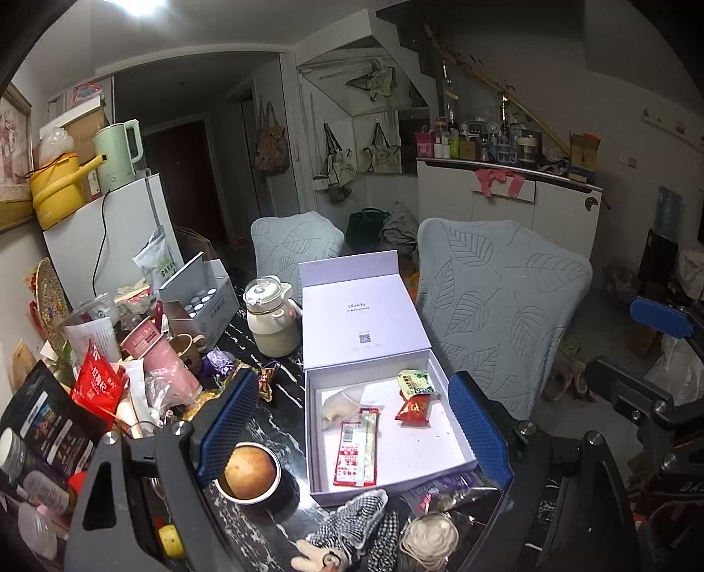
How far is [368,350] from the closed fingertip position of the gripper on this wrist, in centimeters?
33.8

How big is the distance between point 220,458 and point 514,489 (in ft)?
0.29

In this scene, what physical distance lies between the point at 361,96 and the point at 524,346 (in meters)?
2.39

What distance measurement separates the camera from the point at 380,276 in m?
0.62

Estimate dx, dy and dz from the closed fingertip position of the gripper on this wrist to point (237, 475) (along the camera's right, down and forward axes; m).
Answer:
(-0.142, 0.189, 0.134)

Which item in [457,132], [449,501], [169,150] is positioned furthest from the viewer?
[169,150]

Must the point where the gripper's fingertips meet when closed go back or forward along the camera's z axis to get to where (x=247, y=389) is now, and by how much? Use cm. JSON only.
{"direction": "back", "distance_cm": 3.1}

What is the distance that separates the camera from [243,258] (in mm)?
3126

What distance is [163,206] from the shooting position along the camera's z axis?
0.77 m

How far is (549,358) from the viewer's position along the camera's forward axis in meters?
0.49

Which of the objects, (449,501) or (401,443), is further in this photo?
(401,443)

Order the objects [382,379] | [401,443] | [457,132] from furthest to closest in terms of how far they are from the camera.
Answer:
[457,132] → [382,379] → [401,443]

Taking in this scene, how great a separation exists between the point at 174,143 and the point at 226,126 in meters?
0.79

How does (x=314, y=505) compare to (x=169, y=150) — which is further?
(x=169, y=150)

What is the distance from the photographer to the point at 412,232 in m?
2.05

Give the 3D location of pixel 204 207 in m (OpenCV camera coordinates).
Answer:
(-2.049, -1.256, 3.237)

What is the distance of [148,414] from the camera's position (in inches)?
12.90

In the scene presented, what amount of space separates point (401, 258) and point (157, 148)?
3.34m

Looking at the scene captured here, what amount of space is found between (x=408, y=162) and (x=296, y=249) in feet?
7.09

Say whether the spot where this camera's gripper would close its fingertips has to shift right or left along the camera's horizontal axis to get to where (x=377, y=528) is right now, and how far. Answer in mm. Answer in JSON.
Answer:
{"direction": "right", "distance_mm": 33}

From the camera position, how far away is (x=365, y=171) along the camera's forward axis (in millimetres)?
2268

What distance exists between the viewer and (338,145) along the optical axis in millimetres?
1956

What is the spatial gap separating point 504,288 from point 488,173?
3.345 ft

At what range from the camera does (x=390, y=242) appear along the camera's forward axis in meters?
2.13

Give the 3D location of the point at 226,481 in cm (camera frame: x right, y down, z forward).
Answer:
(-17.2, 25.5, 28.1)

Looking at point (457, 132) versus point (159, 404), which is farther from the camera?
point (457, 132)

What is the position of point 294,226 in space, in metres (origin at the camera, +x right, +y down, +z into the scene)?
(-0.172, -0.216, 0.794)
